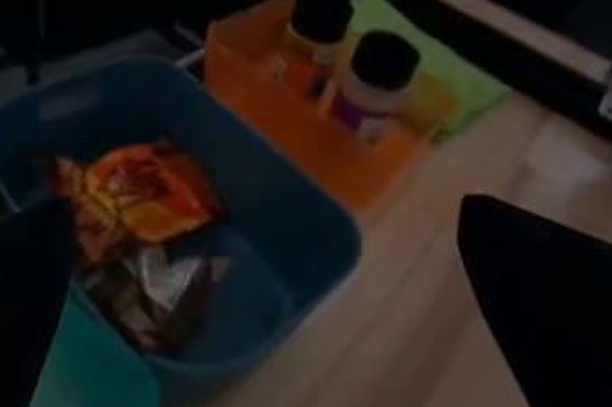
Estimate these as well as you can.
The gripper-frame vertical offset from the gripper line to the blue bin at (286, 235) comes out to 137 millimetres down.
The left/right displacement of the blue bin at (286, 235) relative to the tool tip is 31 millimetres right.
The straight-line distance between the gripper tips and the orange bin at (355, 166) is 347 millimetres.
